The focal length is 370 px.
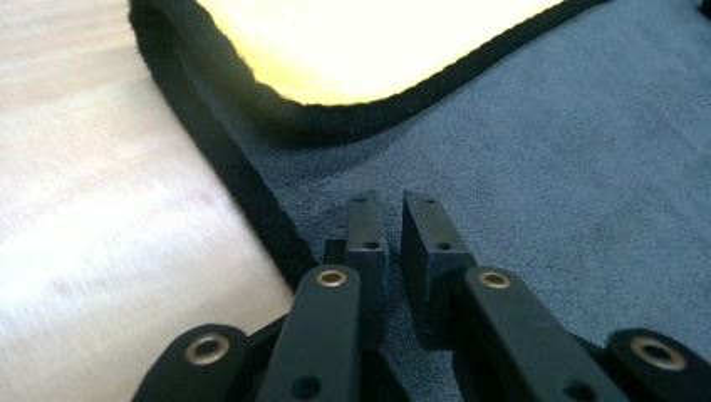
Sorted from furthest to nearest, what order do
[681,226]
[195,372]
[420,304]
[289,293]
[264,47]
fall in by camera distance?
1. [681,226]
2. [264,47]
3. [289,293]
4. [420,304]
5. [195,372]

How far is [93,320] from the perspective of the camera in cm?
8.9

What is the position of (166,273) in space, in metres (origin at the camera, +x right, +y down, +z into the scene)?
(-0.051, 0.020, 0.098)

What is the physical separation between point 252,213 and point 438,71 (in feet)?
0.343

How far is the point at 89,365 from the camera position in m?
0.085

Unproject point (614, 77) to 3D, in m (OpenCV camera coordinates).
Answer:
(0.148, -0.071, 0.207)

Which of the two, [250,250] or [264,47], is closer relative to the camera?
[250,250]

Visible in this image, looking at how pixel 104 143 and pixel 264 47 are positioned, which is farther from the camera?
pixel 264 47

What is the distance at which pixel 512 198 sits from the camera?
5.66 inches

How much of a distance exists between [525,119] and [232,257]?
14.6 centimetres

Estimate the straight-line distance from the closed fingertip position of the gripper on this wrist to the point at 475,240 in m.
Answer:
0.033

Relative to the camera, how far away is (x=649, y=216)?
16.4cm

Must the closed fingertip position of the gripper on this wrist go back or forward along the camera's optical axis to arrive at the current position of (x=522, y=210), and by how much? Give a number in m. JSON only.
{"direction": "forward", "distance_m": 0.028}

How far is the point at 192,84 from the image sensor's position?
116mm

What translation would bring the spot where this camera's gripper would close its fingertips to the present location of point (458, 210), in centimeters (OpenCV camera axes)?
(2.7, -0.4, 1.7)

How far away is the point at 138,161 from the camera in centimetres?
11.0

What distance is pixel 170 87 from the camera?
123 mm

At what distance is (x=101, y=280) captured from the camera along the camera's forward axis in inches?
3.68

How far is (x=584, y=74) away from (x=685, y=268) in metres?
0.111

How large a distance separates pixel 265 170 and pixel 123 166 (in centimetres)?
4.4

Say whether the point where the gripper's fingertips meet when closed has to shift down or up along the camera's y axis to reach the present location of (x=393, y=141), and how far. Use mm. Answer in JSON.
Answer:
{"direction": "up", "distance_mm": 30}

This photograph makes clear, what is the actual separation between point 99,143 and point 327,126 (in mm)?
69

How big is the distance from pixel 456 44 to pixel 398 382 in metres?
0.151

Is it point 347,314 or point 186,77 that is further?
point 186,77

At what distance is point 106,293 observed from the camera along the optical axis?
0.303 feet

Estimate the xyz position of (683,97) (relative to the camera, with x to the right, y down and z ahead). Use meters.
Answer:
(0.194, -0.061, 0.214)

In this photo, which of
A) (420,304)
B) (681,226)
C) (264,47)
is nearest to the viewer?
(420,304)
